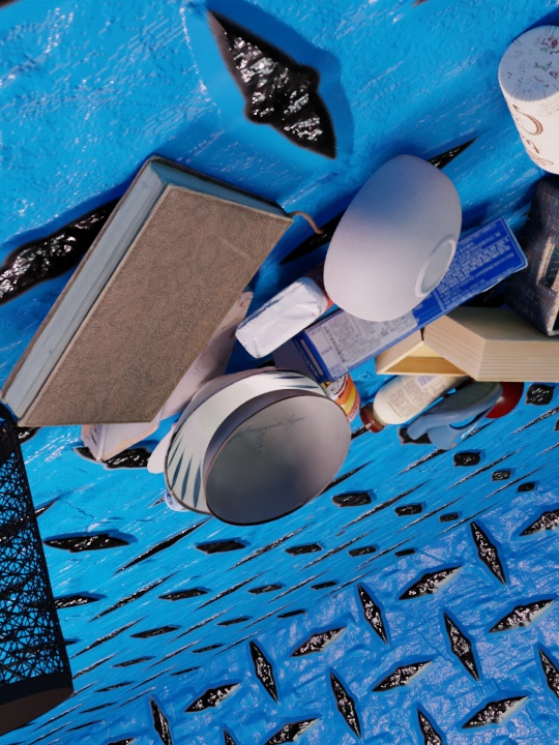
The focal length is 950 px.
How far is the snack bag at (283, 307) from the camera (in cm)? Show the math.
Endpoints: (236, 340), (321, 278)
Real size ≈ 9.0 cm
Size in pixels = √((321 - 236)² + (340 - 278)²) = 105 px
Distance from the camera = focal length × real size / size in pixels = 950 × 9.0 / 105 = 81.4 cm
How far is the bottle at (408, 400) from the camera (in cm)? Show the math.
Endpoints: (373, 431), (453, 374)
Real size ≈ 12.8 cm
Size in pixels = √((453 - 373)² + (431 - 374)²) = 98 px
Distance from the camera = focal length × real size / size in pixels = 950 × 12.8 / 98 = 124.1 cm
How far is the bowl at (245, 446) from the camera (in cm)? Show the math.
Endpoints: (167, 446), (348, 446)
Real size ≈ 17.6 cm
Size in pixels = 348 - 167 = 181 px
Distance from the camera = focal length × real size / size in pixels = 950 × 17.6 / 181 = 92.4 cm
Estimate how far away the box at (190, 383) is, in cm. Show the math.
Endpoints: (82, 442), (251, 301)
Real size ≈ 20.0 cm
Size in pixels = √((251 - 82)² + (442 - 301)²) = 220 px
Distance from the camera = focal length × real size / size in pixels = 950 × 20.0 / 220 = 86.4 cm
